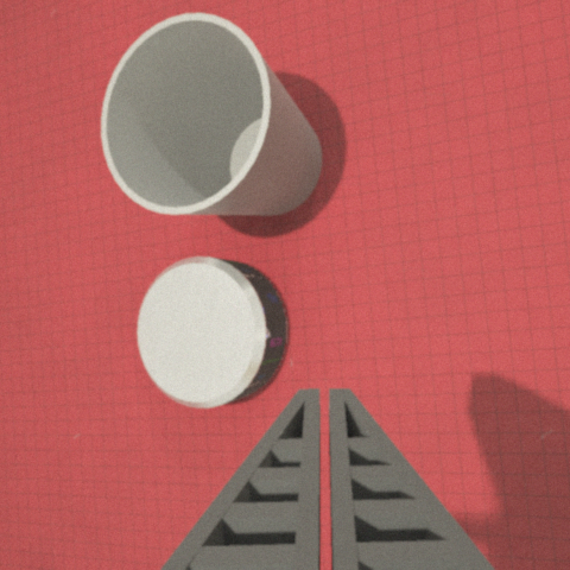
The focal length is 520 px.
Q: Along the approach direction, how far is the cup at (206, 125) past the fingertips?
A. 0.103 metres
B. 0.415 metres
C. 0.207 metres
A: C
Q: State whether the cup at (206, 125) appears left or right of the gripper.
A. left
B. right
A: A
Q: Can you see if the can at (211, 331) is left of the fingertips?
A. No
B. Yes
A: B
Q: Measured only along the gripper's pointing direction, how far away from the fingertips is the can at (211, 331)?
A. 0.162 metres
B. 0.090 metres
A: A
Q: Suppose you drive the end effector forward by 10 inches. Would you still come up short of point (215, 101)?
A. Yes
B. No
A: B
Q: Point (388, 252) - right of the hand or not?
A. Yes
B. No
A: A
